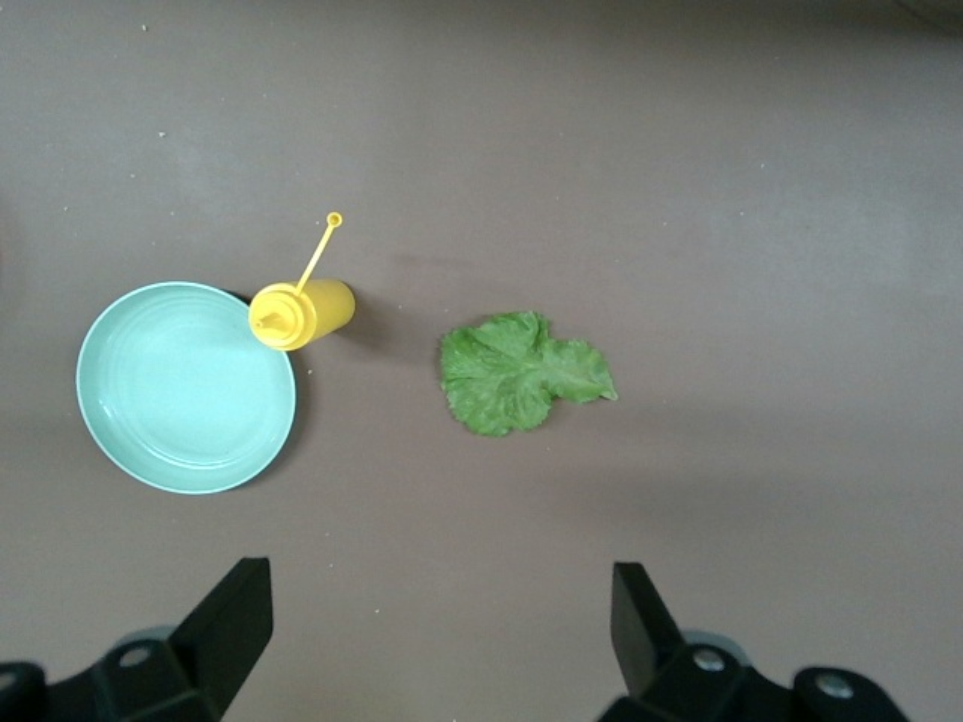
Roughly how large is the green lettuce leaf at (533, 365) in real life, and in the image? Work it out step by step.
Actual span ≈ 14.3 cm
Edges: (448, 394), (592, 346)
Span in pixels = √((592 − 448)² + (394 − 346)²) = 152 px
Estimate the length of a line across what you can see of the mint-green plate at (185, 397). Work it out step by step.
Actual span ≈ 19.8 cm
Edges: (115, 303), (253, 476)
Span in pixels = √((253 − 115)² + (476 − 303)²) = 221 px
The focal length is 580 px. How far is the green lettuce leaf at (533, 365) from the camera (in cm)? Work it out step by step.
Depth = focal length × actual span ÷ span in pixels = 580 × 14.3 ÷ 152 = 54.6 cm
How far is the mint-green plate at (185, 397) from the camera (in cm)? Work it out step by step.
Depth = focal length × actual span ÷ span in pixels = 580 × 19.8 ÷ 221 = 52.0 cm
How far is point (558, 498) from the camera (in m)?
0.579
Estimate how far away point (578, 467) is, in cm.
57.4
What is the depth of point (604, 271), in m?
0.543
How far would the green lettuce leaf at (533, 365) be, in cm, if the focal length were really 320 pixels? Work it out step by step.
Depth = focal length × actual span ÷ span in pixels = 320 × 14.3 ÷ 152 = 30.1 cm
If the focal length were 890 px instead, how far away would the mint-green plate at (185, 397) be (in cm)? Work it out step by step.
Depth = focal length × actual span ÷ span in pixels = 890 × 19.8 ÷ 221 = 79.7 cm
